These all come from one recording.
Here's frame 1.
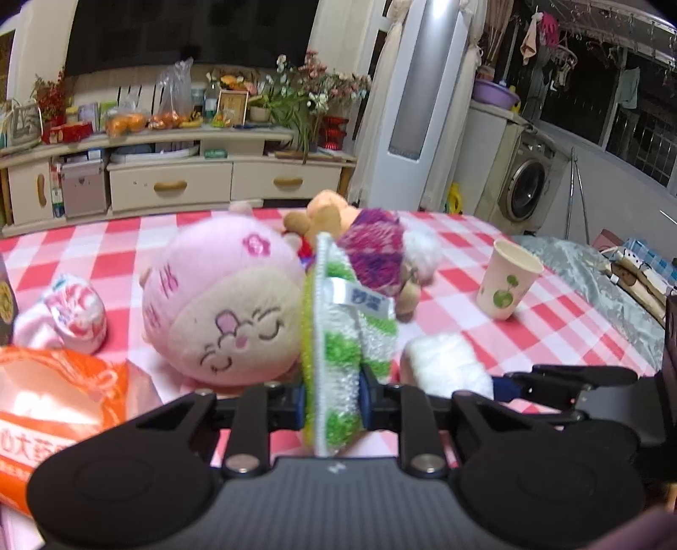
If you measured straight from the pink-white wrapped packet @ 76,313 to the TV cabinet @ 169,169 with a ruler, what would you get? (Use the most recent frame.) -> Somewhere around 109.3 cm.
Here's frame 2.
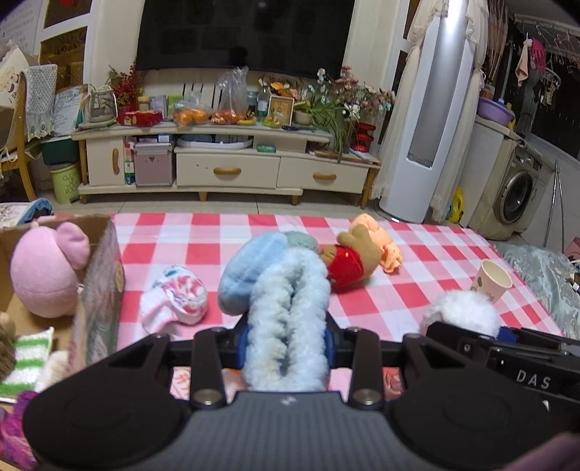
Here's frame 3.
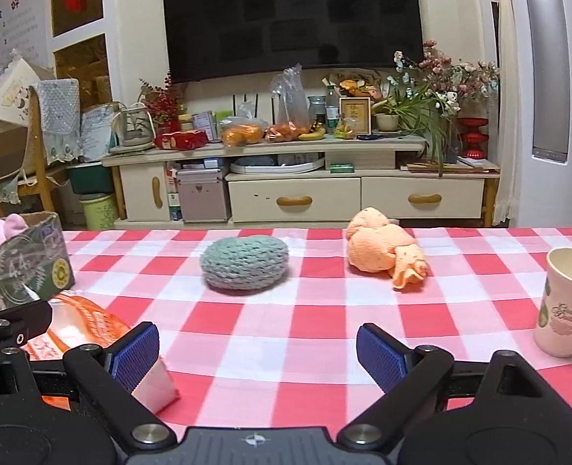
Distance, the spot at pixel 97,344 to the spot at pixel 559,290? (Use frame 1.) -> Best guess: 67.4 cm.
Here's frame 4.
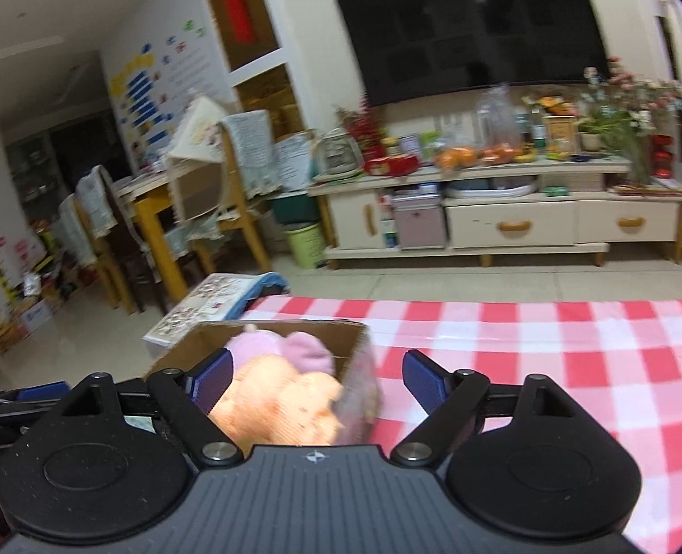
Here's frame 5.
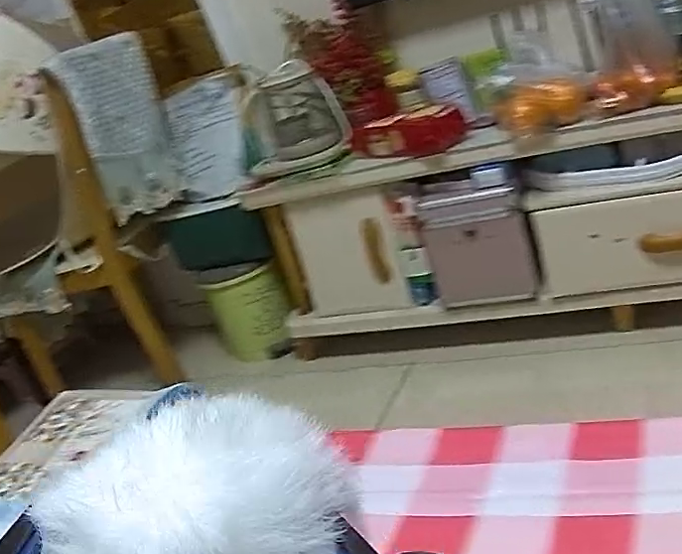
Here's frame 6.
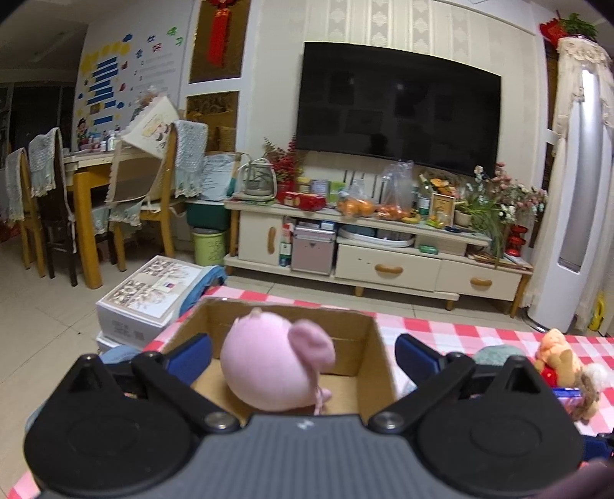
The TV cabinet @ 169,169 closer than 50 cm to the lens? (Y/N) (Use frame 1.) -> N
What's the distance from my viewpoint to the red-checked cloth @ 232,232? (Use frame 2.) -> Depth: 45.0 cm.
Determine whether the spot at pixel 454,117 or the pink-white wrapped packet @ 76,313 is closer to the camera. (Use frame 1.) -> Going with the pink-white wrapped packet @ 76,313.
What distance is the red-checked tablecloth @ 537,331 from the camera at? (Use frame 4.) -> The red-checked tablecloth @ 537,331 sits about 35.3 cm away.
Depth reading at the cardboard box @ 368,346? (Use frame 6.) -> Approximately 31.0 cm.
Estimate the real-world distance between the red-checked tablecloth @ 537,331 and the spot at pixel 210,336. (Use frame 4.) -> About 39.0 cm, straight-line.
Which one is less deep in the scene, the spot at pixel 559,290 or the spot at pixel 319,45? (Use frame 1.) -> Going with the spot at pixel 559,290.
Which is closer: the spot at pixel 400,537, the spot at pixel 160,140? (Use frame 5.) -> The spot at pixel 400,537 is in front.
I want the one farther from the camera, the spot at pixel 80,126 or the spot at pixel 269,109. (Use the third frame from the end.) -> The spot at pixel 80,126 is more distant.
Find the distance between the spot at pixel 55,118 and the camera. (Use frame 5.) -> Approximately 144.6 cm.
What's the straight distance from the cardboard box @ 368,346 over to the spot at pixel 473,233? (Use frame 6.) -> About 127.7 cm apart.
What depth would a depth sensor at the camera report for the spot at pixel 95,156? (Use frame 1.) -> The camera is 83.2 cm from the spot at pixel 95,156.
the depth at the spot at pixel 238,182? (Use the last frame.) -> 150.3 cm or so.
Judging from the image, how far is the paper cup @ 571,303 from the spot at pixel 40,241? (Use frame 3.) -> It comes to 53.4 cm.
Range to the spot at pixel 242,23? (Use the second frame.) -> Approximately 100.5 cm.
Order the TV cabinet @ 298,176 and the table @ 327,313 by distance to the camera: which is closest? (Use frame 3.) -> It's the table.
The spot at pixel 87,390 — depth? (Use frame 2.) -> Close to 5.2 cm.
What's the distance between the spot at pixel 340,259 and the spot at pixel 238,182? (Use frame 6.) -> 70.2 cm
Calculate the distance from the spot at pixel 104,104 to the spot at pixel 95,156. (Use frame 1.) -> 30.1 cm
